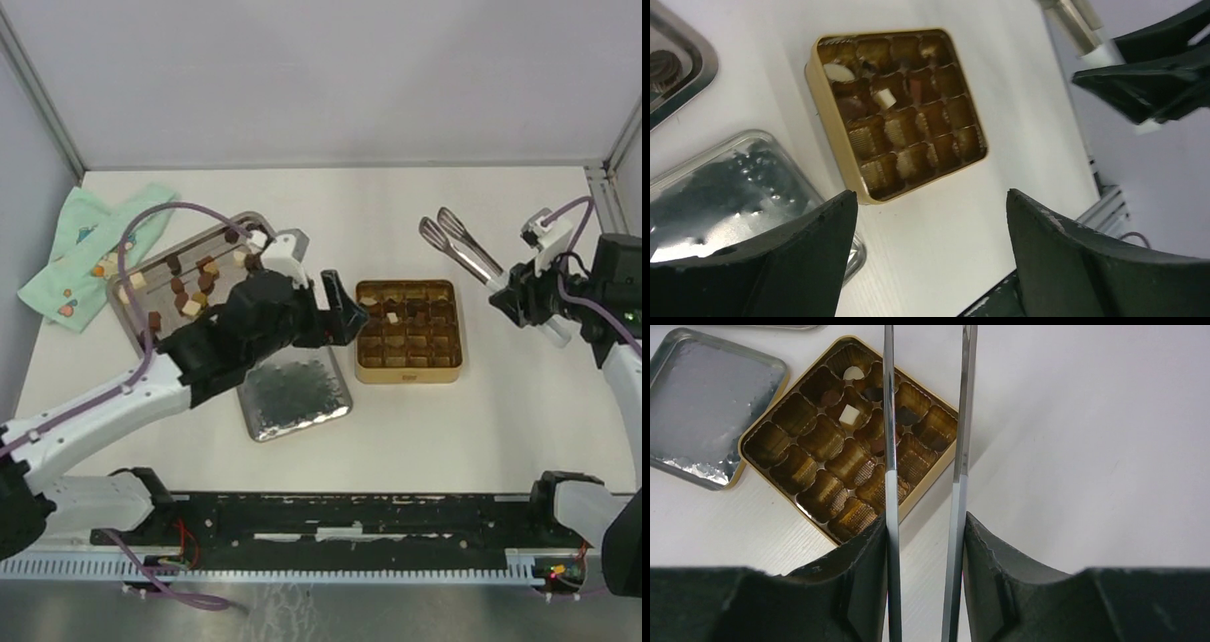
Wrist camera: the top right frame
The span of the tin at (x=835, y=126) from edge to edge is 7in.
